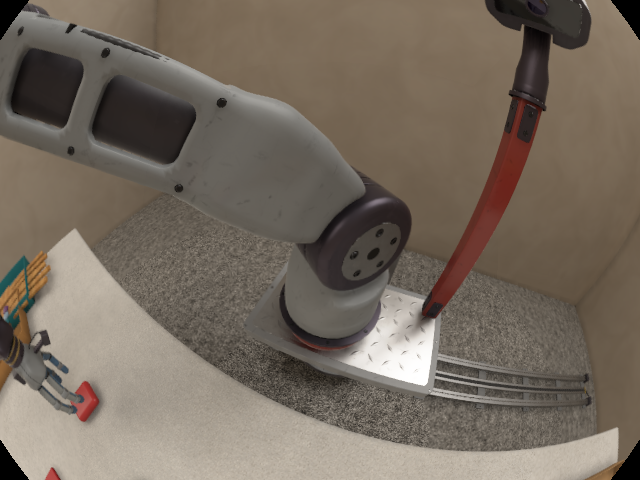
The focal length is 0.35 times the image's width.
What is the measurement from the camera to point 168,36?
4.140ft

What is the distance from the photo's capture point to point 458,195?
1.355m

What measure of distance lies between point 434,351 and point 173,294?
5.176 feet

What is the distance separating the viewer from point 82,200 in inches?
52.34

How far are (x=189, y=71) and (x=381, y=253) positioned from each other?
9.17 inches

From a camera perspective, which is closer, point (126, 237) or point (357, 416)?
point (357, 416)

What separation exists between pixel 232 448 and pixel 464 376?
4.170 feet

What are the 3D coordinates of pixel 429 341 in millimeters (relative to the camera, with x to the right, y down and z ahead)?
(200, 186, 354)

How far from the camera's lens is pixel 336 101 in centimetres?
131.4

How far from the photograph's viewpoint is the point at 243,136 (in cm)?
12.0

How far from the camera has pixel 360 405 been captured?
0.902 metres

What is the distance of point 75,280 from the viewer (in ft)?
1.515

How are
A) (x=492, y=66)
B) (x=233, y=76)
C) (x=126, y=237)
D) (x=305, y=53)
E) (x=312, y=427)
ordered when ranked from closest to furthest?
(x=312, y=427) < (x=492, y=66) < (x=305, y=53) < (x=233, y=76) < (x=126, y=237)

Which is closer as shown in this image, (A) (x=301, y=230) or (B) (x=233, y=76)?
(A) (x=301, y=230)

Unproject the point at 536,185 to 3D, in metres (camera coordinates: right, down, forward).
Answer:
(1.485, -0.374, 1.021)

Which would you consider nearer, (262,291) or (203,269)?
(262,291)

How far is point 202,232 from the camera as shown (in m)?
1.840

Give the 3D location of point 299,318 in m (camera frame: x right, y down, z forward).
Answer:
(-0.030, 0.113, 0.314)

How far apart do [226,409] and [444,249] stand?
1794 millimetres

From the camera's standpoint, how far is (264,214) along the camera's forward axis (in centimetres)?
15.7

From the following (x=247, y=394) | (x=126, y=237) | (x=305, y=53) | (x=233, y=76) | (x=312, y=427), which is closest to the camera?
(x=312, y=427)

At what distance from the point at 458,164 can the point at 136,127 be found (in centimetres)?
158.6

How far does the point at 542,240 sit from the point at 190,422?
222.3 cm
